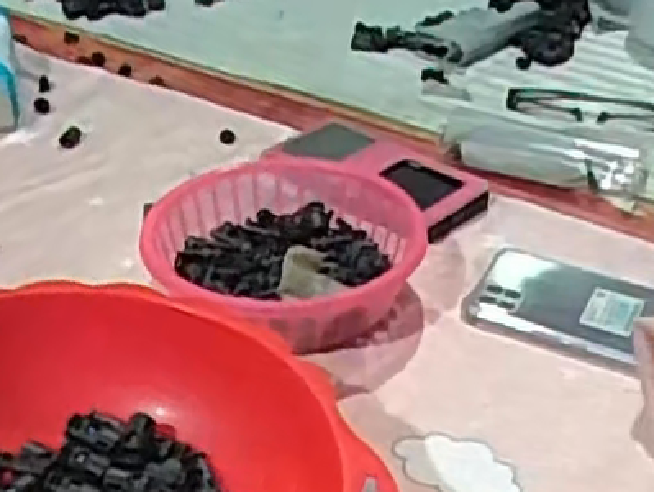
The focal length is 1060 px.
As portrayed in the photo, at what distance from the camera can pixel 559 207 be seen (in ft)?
2.445

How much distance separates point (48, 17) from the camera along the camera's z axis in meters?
1.104

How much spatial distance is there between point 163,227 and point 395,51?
1.395ft

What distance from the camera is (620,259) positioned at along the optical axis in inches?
27.05

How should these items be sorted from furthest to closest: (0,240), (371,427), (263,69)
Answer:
(263,69) → (0,240) → (371,427)

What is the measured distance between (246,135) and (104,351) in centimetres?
36.1

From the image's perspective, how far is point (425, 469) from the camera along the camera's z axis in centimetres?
52.6

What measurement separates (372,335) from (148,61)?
0.488 meters

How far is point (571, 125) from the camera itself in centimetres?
83.1

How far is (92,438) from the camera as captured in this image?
0.498m

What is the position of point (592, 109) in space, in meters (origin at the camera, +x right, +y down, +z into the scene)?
(0.220, -0.113, 0.874)

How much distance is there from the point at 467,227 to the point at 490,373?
0.480 feet

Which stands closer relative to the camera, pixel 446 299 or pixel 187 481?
pixel 187 481

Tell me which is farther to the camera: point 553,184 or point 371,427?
point 553,184

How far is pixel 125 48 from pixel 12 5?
0.192 m

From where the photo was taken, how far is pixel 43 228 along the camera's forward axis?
2.406ft

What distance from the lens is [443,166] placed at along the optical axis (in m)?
0.790

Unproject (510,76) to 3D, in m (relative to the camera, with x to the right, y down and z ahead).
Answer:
(0.168, -0.155, 0.962)

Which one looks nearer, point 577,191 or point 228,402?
point 228,402

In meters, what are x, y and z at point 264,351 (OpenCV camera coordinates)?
(-0.029, 0.049, 0.489)

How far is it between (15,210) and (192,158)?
141 mm

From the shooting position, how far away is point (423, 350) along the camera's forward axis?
606mm

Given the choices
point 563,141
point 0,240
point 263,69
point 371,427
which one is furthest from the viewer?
point 263,69
